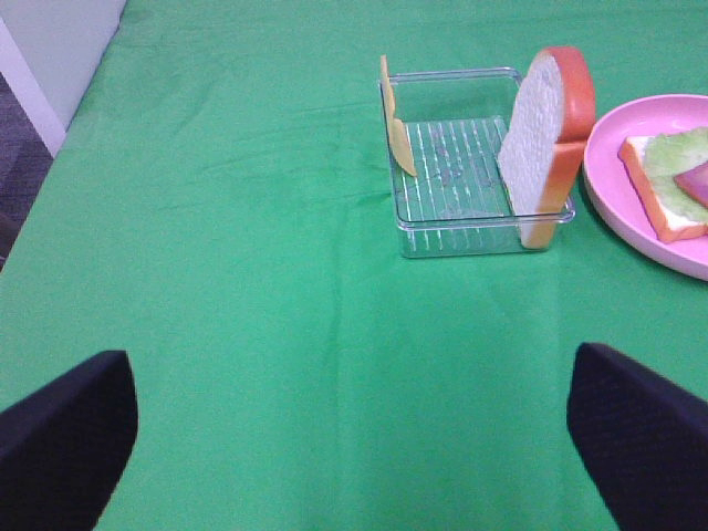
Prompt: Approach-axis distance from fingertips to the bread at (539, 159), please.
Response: Roughly 289 millimeters

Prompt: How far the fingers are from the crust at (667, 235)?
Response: Roughly 402 millimeters

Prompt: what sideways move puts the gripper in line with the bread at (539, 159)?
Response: Right: 140 millimeters

